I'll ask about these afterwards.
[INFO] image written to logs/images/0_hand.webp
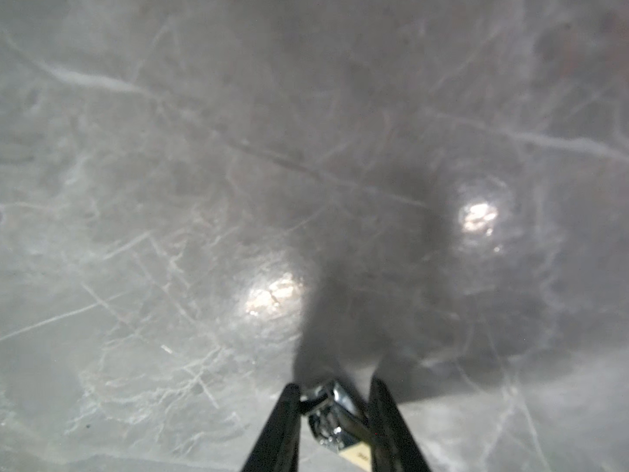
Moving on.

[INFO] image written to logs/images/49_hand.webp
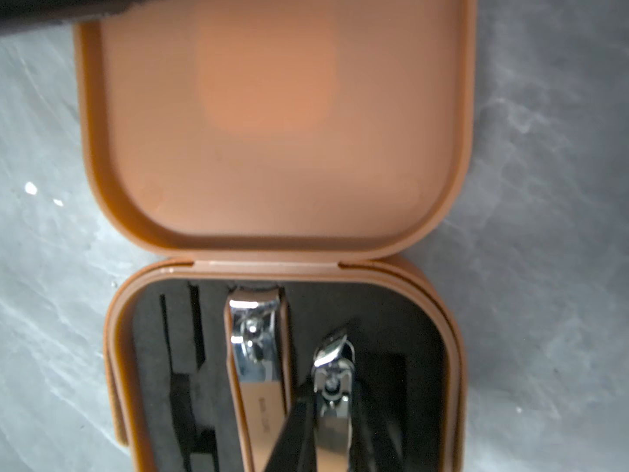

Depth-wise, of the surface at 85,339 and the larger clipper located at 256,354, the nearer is the larger clipper located at 256,354.
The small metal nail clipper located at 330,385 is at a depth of 0.080 metres.
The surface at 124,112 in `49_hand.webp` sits 0.084 metres from the camera.
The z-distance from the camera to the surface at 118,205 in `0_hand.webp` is 0.082 metres.
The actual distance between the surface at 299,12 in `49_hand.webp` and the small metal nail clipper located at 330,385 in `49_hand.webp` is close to 0.091 metres.
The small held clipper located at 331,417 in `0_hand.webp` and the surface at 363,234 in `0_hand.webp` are 0.059 metres apart.
